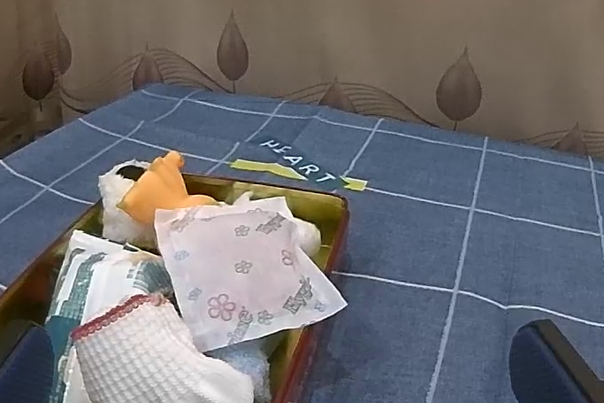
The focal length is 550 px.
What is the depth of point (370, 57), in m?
0.617
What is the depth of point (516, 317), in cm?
34.1
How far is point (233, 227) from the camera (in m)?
0.312
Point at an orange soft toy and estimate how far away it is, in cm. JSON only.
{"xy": [159, 186], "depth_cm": 32.8}
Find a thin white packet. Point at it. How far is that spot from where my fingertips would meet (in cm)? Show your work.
Where the fingertips would meet: pixel (287, 318), depth: about 12.9 cm
Thin white packet: pixel (242, 275), depth: about 28.0 cm
Forward = object depth - fingertip depth = 28.0 - 12.9 = 15.1 cm
Right of the fingertips: about -2.2 cm
Down from the fingertips: about 1.9 cm
Distance = sqrt(forward^2 + right^2 + down^2) = sqrt(15.1^2 + (-2.2)^2 + 1.9^2) = 15.4 cm
